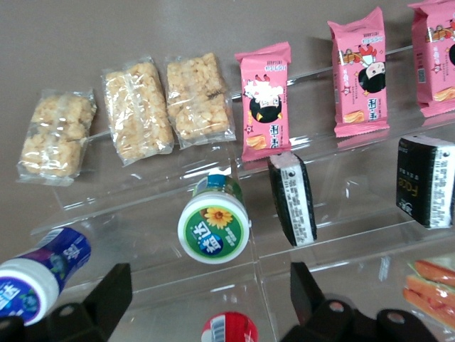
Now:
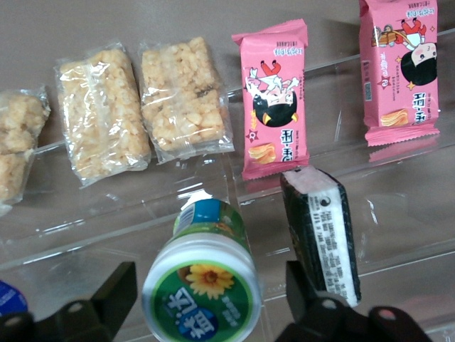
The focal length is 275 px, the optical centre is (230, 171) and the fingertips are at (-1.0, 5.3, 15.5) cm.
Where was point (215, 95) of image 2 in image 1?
[222, 98]
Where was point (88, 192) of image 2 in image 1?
[126, 170]
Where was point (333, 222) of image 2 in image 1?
[297, 187]
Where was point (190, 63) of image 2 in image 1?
[203, 73]
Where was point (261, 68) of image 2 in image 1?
[255, 80]
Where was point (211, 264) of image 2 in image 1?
[219, 208]
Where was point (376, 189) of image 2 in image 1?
[346, 170]
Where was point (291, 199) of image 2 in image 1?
[271, 172]
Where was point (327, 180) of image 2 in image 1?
[295, 160]
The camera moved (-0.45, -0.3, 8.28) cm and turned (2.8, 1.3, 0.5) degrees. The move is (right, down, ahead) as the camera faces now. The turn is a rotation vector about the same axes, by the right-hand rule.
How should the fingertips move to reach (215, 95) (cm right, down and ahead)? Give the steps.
Match in image 1: (222, 98)
Lens distortion: small
Without the rotation = (222, 98) rotated by (-2.8, -1.3, -0.5) degrees = (215, 112)
Disparity in y = 112 − 95 = 17 px
Pixels from centre = 112 − 171 = -59 px
Depth = (focal length × move down − pixels from centre × move ahead) ÷ disparity = (275 × (-0.3) − (-59) × 8.28) ÷ 17 = (-82.5 − (-488.52)) ÷ 17 = 406.02 ÷ 17 = 23.9 cm
Right of the camera = (x − centre x) × depth ÷ focal length = (215 − 230) × 23.9 ÷ 275 = -1.3 cm
Down from the camera = (y − centre y) × depth ÷ focal length = (95 − 171) × 23.9 ÷ 275 = -6.6 cm
Offset = (right, down, depth) − fingertips = (-1.3, -6.6, 23.9) − (-1.0, 5.3, 15.5) = (-0.3, -11.9, 8.4) cm
If I closed now, would that point be between the fingertips? no
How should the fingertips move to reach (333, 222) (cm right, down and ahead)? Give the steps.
Match in image 1: (297, 187)
Lens distortion: small
Without the rotation = (297, 187) rotated by (-2.8, -1.3, -0.5) degrees = (291, 200)
Disparity in x = 291 − 333 = -42 px
Pixels from centre = 291 − 230 = 61 px
Depth = (focal length × move right − pixels from centre × move ahead) ÷ disparity = (275 × (-0.45) − 61 × 8.28) ÷ (-42) = (-123.75 − 505.08) ÷ (-42) = -628.83 ÷ (-42) = 15.0 cm
Right of the camera = (x − centre x) × depth ÷ focal length = (333 − 230) × 15.0 ÷ 275 = 5.6 cm
Down from the camera = (y − centre y) × depth ÷ focal length = (222 − 171) × 15.0 ÷ 275 = 2.8 cm
Offset = (right, down, depth) − fingertips = (5.6, 2.8, 15.0) − (-1.0, 5.3, 15.5) = (6.6, -2.5, -0.5) cm
If I closed now, would that point be between the fingertips? no
